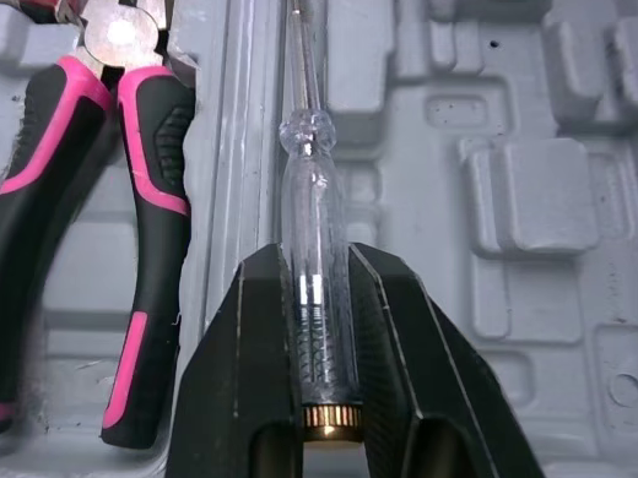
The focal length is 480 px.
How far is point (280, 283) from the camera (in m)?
0.081
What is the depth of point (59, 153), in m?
0.127
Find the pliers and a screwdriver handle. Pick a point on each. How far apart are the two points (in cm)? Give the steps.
Pliers: pixel (126, 11), depth ≈ 13.7 cm
Screwdriver handle: pixel (155, 102), depth ≈ 12.7 cm
Difference across the image ≈ 3.1 cm
Depth difference = 13.7 - 12.7 = 1.0 cm
Straight-line distance = sqrt(difference across the image^2 + depth difference^2) = sqrt(3.1^2 + 1.0^2) = 3.3 cm
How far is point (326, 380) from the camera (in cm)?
8.2
